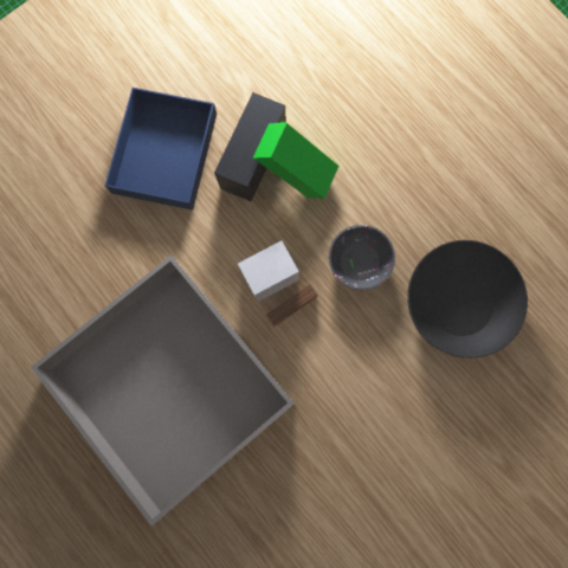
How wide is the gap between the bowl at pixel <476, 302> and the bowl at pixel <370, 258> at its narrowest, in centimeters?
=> 2.5 centimeters
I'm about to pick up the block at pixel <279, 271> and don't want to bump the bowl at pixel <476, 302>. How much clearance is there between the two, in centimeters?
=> 14.4 centimeters
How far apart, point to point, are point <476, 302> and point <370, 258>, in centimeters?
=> 15.4 centimeters
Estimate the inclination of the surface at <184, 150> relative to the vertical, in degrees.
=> 90°
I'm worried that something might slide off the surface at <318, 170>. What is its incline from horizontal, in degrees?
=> 43°
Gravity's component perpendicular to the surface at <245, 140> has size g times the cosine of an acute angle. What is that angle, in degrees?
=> 0°
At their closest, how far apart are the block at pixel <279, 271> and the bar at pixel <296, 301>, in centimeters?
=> 1.6 centimeters
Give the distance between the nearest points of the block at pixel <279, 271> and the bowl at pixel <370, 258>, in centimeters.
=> 4.3 centimeters
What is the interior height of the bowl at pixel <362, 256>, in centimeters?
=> 2.9 centimeters
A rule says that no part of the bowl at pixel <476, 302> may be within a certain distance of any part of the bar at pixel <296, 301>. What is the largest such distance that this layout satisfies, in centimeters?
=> 11.7 centimeters
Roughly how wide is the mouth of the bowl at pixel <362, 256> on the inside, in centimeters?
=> 8.3 centimeters
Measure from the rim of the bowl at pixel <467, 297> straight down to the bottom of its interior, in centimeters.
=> 4.0 centimeters
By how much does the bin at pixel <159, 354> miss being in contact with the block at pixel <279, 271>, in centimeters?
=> 4.9 centimeters
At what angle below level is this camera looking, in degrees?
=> 79°
